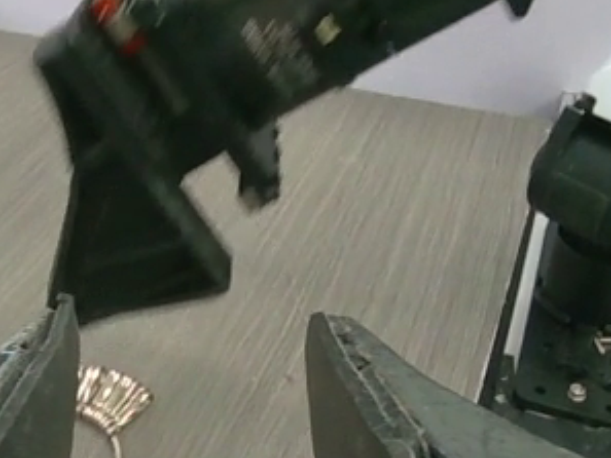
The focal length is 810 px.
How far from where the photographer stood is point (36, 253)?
61.1 centimetres

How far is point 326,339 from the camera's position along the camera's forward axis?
0.439ft

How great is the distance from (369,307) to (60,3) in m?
0.579

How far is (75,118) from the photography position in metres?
0.237

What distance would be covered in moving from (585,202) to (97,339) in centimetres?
31.5

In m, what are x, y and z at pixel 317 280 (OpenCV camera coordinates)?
(0.008, 0.037, 0.587)

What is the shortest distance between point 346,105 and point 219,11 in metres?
0.551

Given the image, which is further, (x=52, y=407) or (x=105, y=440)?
(x=105, y=440)

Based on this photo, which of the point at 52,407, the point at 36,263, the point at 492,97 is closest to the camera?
the point at 52,407

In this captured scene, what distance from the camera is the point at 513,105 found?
0.817m

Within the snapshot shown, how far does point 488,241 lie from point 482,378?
14.2 cm

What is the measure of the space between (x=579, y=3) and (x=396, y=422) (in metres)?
0.722

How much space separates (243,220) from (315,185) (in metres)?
0.077

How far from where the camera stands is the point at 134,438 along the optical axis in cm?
47.0

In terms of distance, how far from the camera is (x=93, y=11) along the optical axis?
0.241 m

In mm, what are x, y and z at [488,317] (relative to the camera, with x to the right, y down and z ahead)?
(122, 60, 562)

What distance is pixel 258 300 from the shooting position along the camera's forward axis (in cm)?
56.9

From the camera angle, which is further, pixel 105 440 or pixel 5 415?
pixel 105 440

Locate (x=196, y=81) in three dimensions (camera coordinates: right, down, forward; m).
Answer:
(-0.035, -0.048, 0.258)

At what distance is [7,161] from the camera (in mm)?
719

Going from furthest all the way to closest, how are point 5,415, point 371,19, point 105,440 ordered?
1. point 105,440
2. point 371,19
3. point 5,415

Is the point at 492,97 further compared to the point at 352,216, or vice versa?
the point at 492,97

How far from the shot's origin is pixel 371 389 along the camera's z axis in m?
0.108
